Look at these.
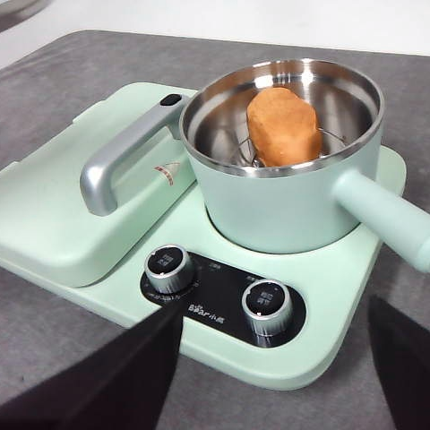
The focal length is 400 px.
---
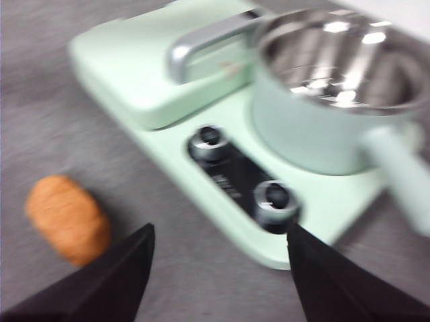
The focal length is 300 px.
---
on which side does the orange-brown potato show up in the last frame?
left

